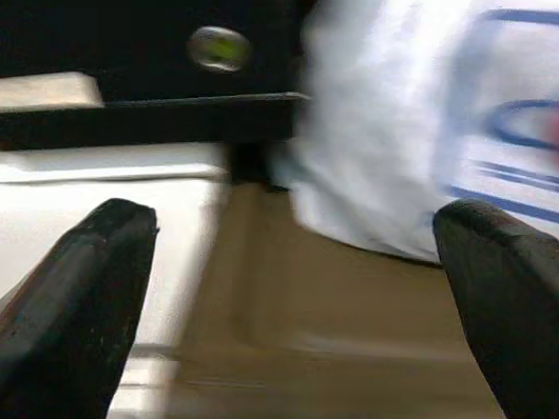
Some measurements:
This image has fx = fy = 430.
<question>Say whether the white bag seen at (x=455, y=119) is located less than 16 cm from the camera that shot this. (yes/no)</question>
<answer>No.</answer>
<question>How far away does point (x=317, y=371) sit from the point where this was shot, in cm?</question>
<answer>22.3 cm.</answer>
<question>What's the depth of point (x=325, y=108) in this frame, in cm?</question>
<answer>28.0 cm.</answer>
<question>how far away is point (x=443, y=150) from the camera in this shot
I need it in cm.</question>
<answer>24.6 cm.</answer>
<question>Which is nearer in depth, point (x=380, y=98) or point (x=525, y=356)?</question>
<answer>Point (x=525, y=356).</answer>
